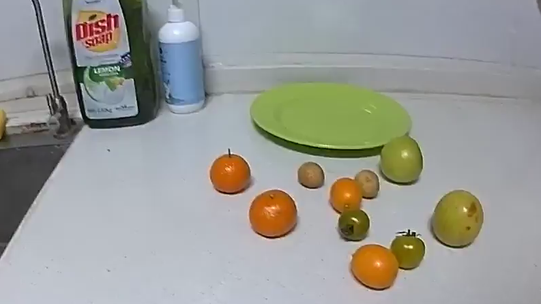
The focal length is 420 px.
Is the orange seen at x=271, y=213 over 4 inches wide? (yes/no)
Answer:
no
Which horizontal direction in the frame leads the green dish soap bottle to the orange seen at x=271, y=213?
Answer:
right
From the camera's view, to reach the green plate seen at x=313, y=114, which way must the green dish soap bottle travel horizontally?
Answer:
right
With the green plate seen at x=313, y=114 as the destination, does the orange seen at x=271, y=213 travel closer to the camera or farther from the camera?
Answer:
farther
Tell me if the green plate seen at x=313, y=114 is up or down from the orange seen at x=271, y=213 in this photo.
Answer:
up
